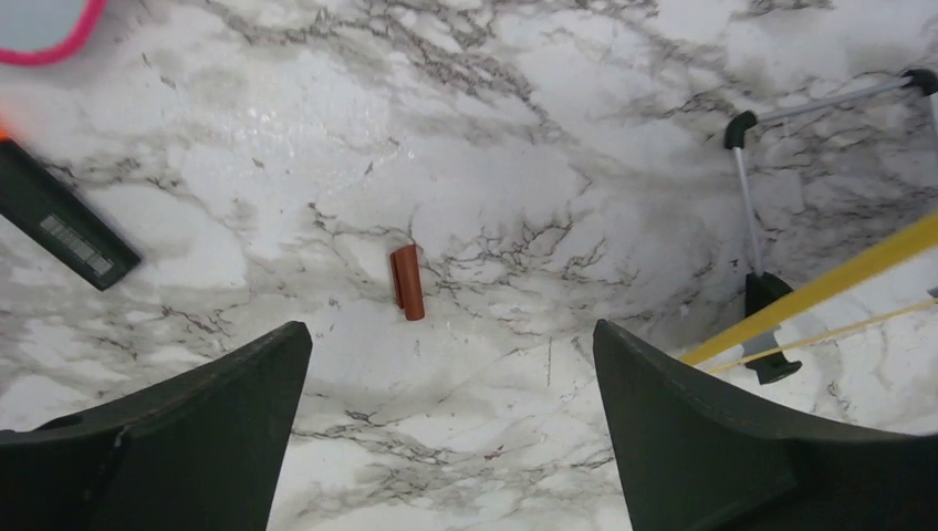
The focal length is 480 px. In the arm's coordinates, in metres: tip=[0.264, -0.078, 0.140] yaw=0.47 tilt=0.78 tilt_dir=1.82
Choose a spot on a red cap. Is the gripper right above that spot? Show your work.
Red cap: pixel (407, 282)
Spot straight below the gripper: (413, 283)
Gap right in the picture ≈ -0.003 m
Gap up in the picture ≈ 0.000 m
Picture right, in the arm's axes = (cos(yaw), sin(yaw)) = (cos(0.47), sin(0.47)) = (0.892, 0.453)
Picture up, in the arm's axes = (-sin(yaw), cos(yaw)) = (-0.453, 0.892)
Move = gap right * picture right + gap up * picture up = -0.003 * (0.892, 0.453) + 0.000 * (-0.453, 0.892) = (-0.003, -0.001) m
New position = tip + move = (0.264, -0.078) + (-0.003, -0.001) = (0.261, -0.079) m
Length of the move = sqrt((-0.003)^2 + (-0.001)^2) = 0.003 m
Lined up (within 0.02 m)? 0.003 < 0.02, so yes
